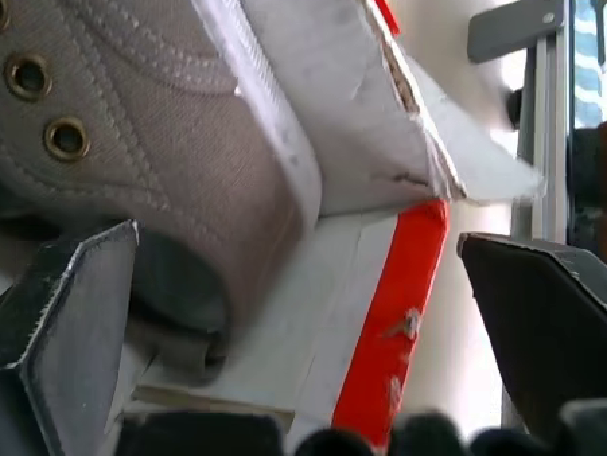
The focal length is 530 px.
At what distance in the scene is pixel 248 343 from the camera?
13.6 cm

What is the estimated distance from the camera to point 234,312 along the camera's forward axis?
0.13 metres

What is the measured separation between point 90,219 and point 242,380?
0.06 m

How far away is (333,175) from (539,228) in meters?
0.22

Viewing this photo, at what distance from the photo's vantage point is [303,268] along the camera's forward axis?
148 millimetres

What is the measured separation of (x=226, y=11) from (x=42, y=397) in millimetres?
79

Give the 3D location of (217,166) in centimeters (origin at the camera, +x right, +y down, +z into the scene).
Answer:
(-1.8, -1.3, 11.0)

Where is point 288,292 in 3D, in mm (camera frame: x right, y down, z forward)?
(-4, 17, 143)

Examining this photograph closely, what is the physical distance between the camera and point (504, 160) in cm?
16.0

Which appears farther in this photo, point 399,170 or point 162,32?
point 399,170

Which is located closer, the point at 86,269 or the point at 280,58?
the point at 86,269

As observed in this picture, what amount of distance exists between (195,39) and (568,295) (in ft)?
0.25

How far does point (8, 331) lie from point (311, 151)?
0.10m

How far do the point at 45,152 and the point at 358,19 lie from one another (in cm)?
7.2

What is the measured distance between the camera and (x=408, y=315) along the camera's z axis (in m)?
0.13

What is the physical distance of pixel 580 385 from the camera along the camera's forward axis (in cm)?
7.0

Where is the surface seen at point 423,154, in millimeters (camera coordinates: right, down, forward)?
(31, -19, 139)

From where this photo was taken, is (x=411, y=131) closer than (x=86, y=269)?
No

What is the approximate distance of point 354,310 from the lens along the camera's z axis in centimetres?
13.3

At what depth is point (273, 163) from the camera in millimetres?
124

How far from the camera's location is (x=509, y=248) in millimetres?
89
